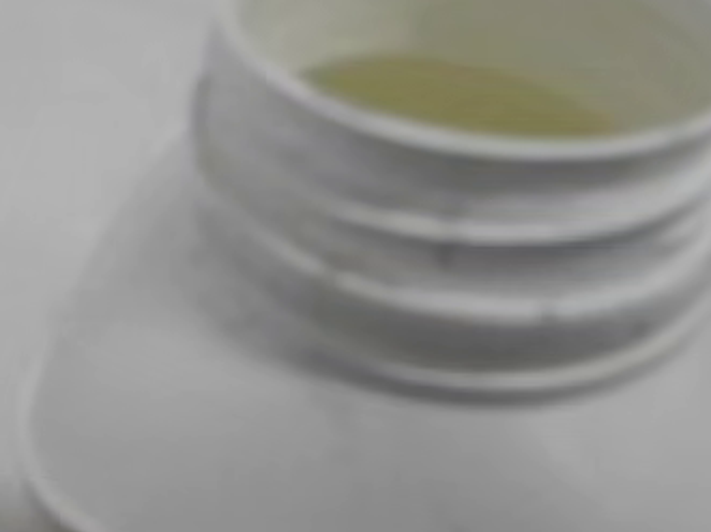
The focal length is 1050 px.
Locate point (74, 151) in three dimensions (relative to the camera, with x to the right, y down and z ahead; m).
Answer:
(-0.053, -0.022, 0.198)

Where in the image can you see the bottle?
(422, 432)

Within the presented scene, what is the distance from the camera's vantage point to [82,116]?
0.206m

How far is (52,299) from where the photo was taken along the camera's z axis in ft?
0.563

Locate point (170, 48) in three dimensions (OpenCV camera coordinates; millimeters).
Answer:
(-40, -47, 226)

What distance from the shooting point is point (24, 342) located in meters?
0.165

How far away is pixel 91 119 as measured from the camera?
0.206 m

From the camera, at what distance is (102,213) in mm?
187

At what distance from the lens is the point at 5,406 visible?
155mm

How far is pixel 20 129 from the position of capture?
201mm

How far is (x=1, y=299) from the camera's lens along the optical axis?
0.170 meters
